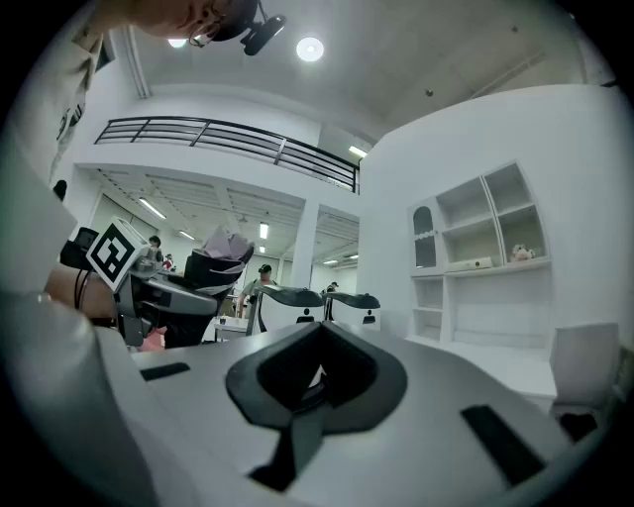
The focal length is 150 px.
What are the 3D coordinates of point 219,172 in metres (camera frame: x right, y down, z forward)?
(-1.411, -1.089, 1.732)

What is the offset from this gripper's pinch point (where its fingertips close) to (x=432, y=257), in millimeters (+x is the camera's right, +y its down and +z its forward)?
(840, 4, 854)

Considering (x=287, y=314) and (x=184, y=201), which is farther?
(x=184, y=201)

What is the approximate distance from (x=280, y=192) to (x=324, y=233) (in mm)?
2036

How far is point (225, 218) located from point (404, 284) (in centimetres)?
388.4

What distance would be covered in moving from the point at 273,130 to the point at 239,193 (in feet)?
4.90

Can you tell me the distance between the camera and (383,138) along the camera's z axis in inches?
84.34

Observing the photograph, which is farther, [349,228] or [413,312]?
[349,228]

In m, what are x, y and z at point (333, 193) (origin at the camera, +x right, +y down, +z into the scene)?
(0.215, -0.923, 2.342)

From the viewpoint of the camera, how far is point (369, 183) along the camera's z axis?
7.756 ft

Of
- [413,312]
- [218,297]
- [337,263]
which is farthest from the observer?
[337,263]

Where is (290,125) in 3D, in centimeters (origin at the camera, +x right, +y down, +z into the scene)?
(-64.0, -272.9, 267.8)

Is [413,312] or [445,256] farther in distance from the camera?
[413,312]

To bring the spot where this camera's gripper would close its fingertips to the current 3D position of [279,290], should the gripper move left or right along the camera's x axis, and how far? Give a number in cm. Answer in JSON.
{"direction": "left", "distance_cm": 30.9}

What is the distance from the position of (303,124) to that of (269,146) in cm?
129.3

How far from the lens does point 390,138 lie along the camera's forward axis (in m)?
1.96

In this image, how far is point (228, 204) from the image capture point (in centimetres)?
268.8

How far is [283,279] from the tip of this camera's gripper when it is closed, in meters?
6.19

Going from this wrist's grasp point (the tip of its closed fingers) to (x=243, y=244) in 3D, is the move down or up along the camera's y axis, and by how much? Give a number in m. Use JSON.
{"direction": "up", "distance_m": 0.062}

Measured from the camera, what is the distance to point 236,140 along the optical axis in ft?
6.60

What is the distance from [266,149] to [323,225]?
6.502ft

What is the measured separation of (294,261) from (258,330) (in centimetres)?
104.6

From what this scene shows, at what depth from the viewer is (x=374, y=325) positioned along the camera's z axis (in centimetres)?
135.0

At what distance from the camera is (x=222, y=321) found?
5.311 ft

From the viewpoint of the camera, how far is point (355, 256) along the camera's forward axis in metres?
5.12

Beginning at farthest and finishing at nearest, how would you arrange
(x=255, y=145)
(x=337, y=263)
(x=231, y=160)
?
(x=337, y=263)
(x=255, y=145)
(x=231, y=160)

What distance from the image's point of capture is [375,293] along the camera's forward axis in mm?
1797
